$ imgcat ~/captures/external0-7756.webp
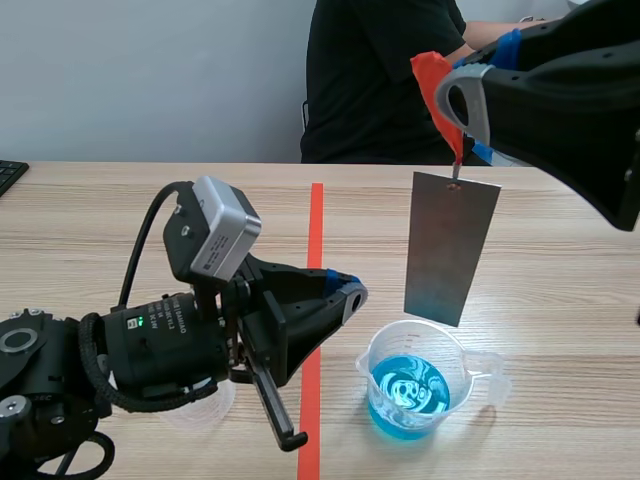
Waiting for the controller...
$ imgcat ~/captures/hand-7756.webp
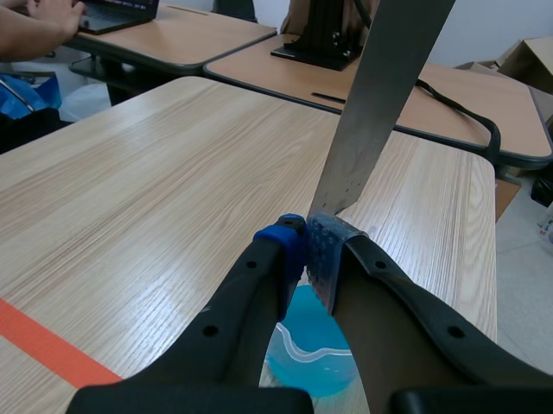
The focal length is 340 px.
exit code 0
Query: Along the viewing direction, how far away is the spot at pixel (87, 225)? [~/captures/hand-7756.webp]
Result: About 0.353 meters
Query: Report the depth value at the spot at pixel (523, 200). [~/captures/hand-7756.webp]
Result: About 1.900 meters
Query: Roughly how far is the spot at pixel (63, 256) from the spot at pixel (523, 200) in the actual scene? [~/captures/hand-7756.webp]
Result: About 2.240 meters
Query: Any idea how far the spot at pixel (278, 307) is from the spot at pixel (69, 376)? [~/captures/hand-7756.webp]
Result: About 0.221 meters
